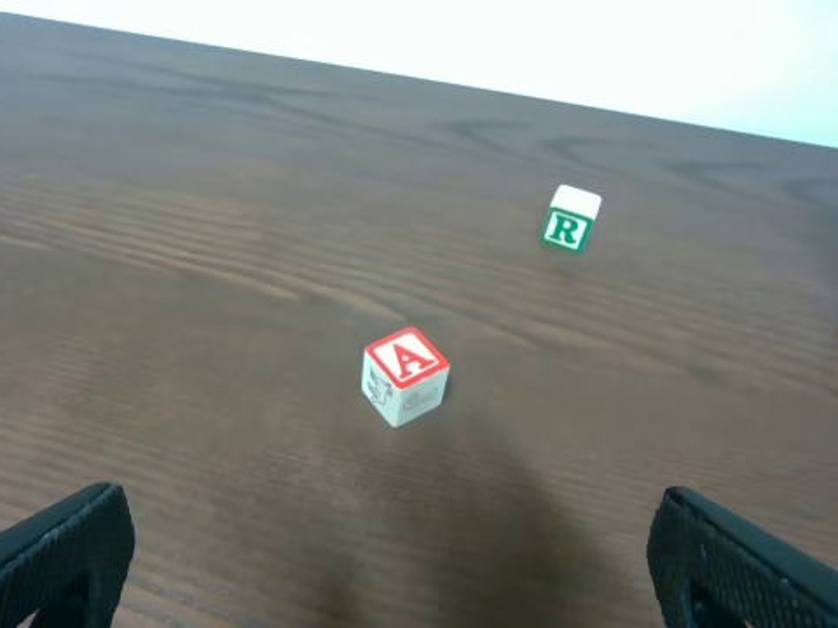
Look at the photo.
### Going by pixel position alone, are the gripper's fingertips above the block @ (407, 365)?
no

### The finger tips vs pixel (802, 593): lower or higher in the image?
higher

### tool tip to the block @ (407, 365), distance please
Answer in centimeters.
16.7

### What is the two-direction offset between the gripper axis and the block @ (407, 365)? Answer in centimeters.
right: 1.0, then down: 6.4

